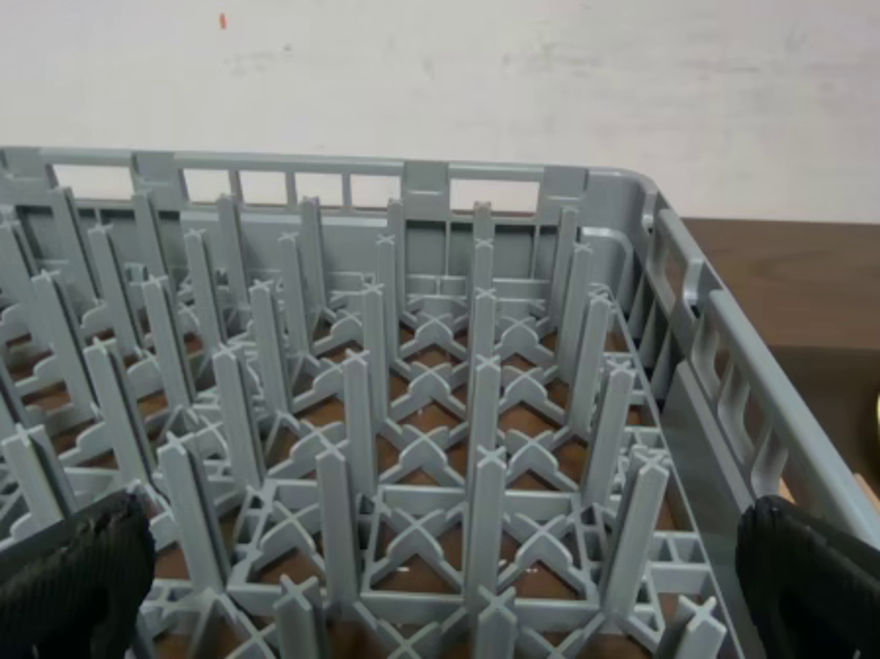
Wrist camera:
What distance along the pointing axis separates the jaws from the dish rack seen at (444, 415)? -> 218 mm
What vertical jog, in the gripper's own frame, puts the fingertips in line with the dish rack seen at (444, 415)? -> down: 136 mm
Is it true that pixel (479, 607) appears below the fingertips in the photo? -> yes
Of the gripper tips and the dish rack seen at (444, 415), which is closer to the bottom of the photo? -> the gripper tips
